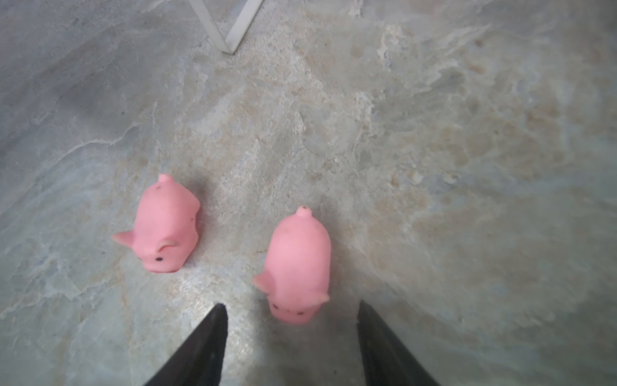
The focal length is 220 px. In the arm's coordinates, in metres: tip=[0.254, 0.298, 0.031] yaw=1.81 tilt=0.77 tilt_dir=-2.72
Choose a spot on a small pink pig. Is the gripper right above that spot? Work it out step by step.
Small pink pig: pixel (161, 239)
Spot straight below the gripper: (289, 316)
Error right in the image ≈ -0.062 m
Error up in the image ≈ 0.032 m
Image right, in the arm's axes = (cos(yaw), sin(yaw)) = (cos(1.81), sin(1.81)) = (-0.237, 0.972)
Image up, in the arm's axes = (-sin(yaw), cos(yaw)) = (-0.972, -0.237)
Move = error right * image right + error up * image up = -0.062 * (-0.237, 0.972) + 0.032 * (-0.972, -0.237) = (-0.016, -0.068) m
Target = tip + move = (0.254, 0.298) + (-0.016, -0.068) = (0.238, 0.230) m
Length of the move = sqrt((-0.016)^2 + (-0.068)^2) = 0.070 m
Lined up (within 0.02 m)? 0.070 >= 0.02, so no
